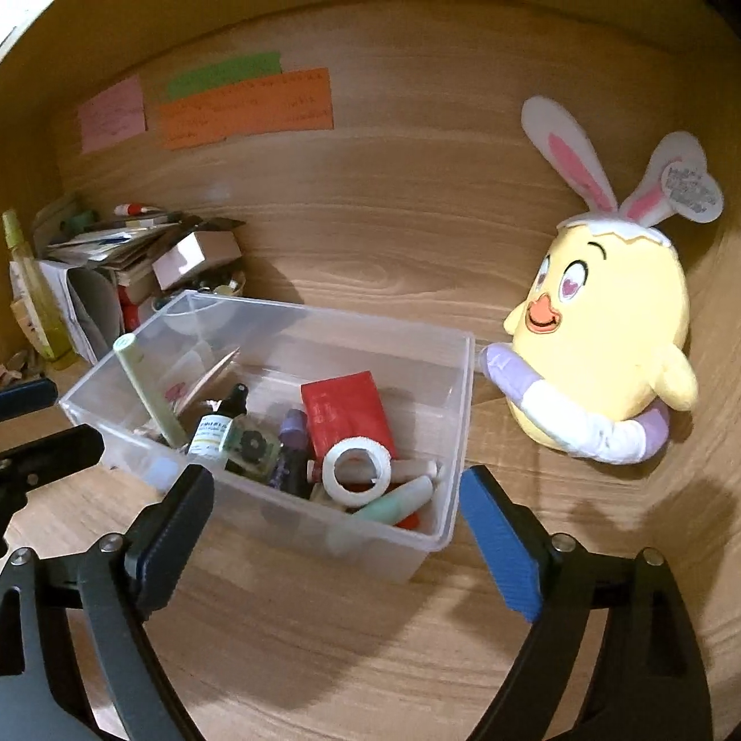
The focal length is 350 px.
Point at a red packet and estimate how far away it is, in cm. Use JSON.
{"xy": [342, 407], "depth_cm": 25.3}
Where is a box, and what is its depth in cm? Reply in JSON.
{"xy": [421, 366], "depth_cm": 26.7}
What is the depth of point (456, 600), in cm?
16.6
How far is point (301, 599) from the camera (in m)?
0.174
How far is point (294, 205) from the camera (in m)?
0.326
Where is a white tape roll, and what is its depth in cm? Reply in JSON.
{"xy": [380, 456], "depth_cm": 19.3}
